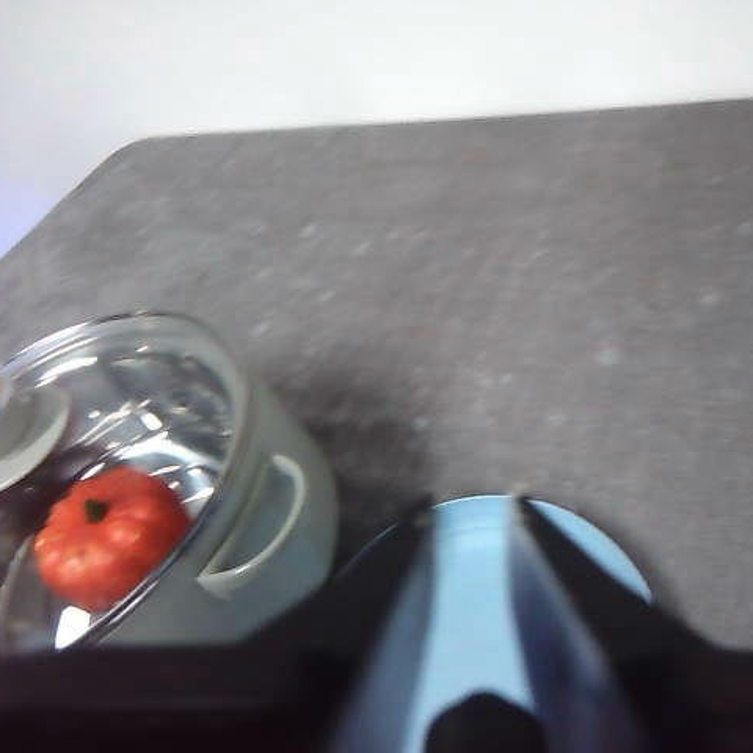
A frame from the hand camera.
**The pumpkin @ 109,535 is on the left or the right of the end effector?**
left

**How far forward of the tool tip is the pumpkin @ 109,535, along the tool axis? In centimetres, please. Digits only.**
20.9

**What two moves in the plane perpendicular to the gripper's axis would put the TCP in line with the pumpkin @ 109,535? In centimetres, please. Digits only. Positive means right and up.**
[-19.5, -14.6]

